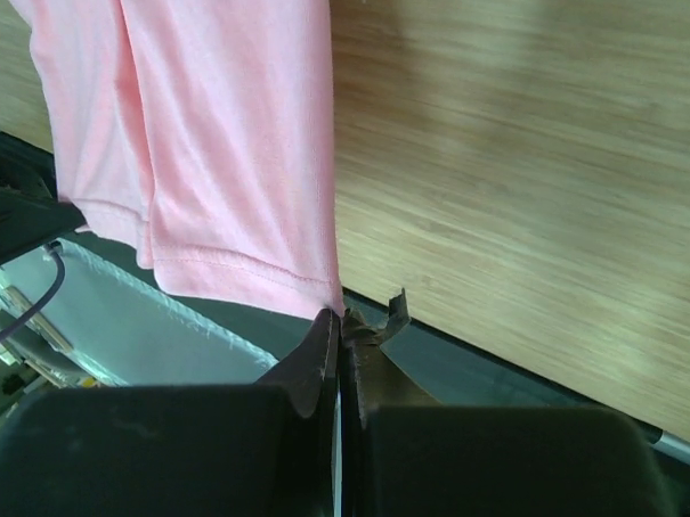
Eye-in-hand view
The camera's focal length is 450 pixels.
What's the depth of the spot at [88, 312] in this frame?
about 59 cm
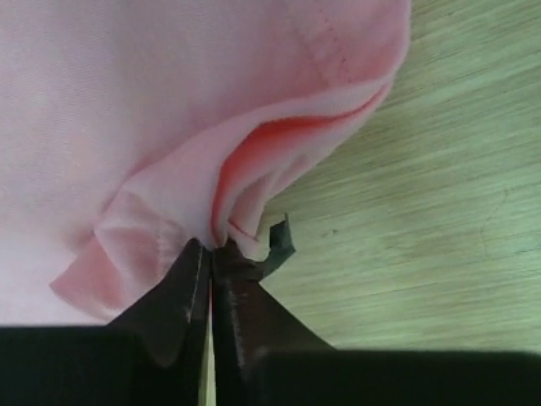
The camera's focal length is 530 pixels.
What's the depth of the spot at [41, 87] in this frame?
about 13 cm
